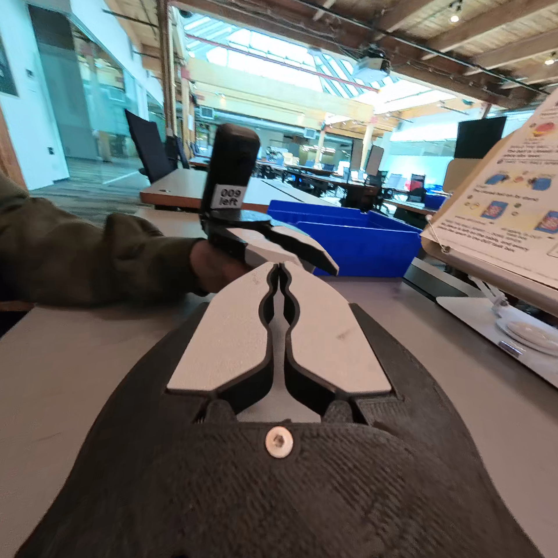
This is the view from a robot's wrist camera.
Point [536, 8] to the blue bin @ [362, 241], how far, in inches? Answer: 222.9 inches.
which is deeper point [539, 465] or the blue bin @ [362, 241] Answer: The blue bin @ [362, 241].
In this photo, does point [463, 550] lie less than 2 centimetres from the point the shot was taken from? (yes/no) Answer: No.
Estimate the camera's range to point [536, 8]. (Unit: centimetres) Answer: 319.2 centimetres.
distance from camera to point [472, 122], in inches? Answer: 58.6 inches.
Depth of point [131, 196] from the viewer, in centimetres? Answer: 395.4 centimetres.
